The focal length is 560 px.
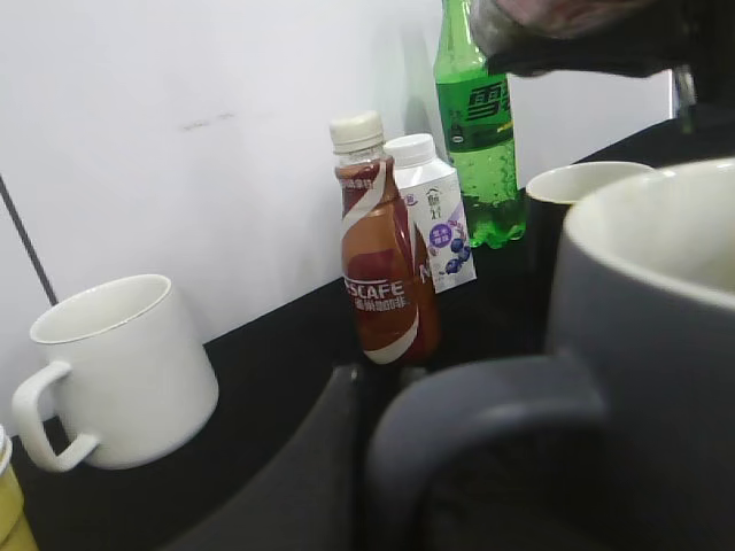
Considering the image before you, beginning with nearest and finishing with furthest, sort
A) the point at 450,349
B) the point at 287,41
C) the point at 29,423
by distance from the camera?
the point at 29,423 < the point at 450,349 < the point at 287,41

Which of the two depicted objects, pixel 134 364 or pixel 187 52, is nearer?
pixel 134 364

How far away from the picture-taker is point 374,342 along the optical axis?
0.36 m

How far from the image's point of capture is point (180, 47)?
1.321 feet

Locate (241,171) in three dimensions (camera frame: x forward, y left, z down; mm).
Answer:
(444, 99, -66)

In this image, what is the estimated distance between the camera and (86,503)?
0.30 meters

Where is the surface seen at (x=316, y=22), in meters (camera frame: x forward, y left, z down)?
(0.459, 0.042, -0.189)

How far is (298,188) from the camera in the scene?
0.47 meters

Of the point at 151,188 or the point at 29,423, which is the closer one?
the point at 29,423

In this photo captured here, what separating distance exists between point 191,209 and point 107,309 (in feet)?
0.32

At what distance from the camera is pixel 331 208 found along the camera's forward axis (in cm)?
49.6

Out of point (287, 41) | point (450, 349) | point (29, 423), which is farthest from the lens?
point (287, 41)

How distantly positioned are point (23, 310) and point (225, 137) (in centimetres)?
18.2

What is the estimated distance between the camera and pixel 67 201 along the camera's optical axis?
37.9 centimetres

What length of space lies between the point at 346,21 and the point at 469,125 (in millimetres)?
135

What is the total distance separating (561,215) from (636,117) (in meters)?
0.49

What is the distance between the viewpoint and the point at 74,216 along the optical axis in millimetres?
383

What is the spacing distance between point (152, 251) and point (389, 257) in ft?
0.62

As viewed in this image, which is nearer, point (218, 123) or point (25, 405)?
point (25, 405)

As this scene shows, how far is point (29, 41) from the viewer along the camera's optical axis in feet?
1.15

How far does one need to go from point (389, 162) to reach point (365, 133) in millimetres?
23

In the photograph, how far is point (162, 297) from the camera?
33.4cm

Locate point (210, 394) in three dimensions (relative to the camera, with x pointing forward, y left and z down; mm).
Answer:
(356, 99, 87)
